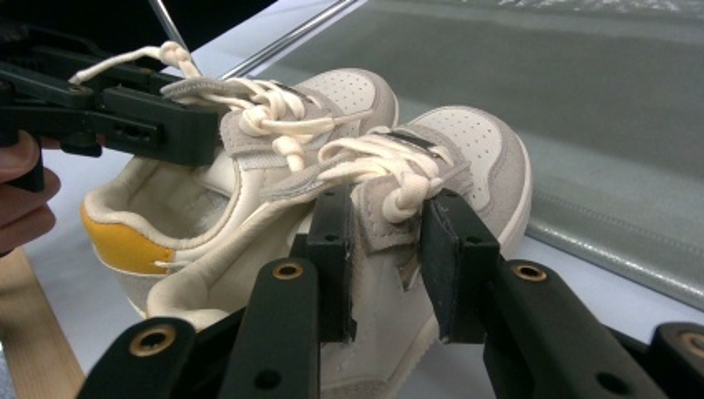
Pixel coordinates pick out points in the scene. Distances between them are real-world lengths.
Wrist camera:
distance from the point at (72, 220) to the point at (298, 206) is roughly 0.265 m
As for the point at (316, 108) and the point at (93, 305), the farther away is the point at (93, 305).
Of the point at (168, 125) and the point at (298, 197), the more distant from the viewpoint is the point at (168, 125).
From the look of it, the point at (65, 133) is 0.129 m from the camera.
